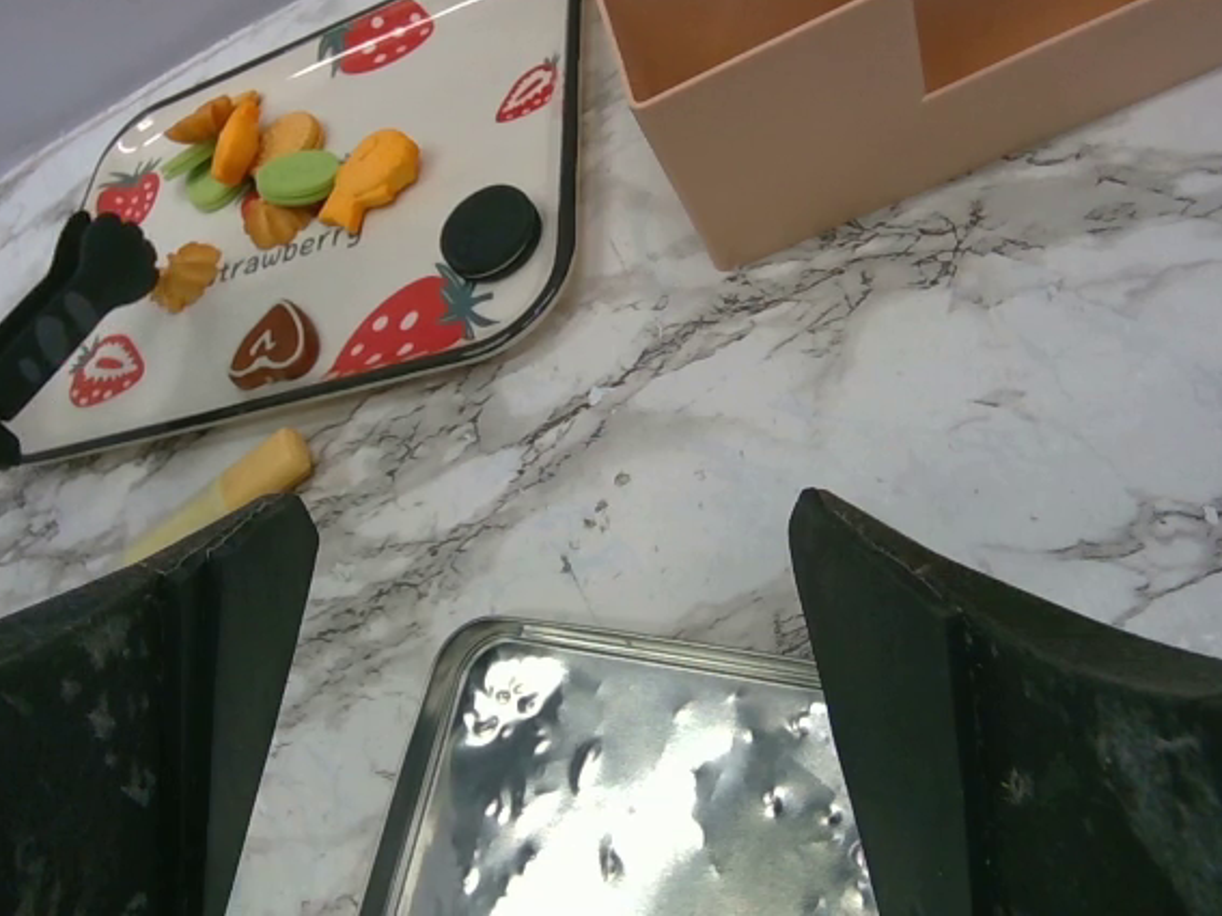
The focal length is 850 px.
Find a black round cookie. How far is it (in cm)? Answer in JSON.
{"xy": [490, 236], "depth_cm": 36.2}
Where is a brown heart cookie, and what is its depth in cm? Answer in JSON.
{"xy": [279, 350], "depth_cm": 39.2}
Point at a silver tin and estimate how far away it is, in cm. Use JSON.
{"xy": [604, 774], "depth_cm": 25.3}
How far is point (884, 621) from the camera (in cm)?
10.3
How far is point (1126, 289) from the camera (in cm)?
25.3
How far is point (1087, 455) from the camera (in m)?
0.24
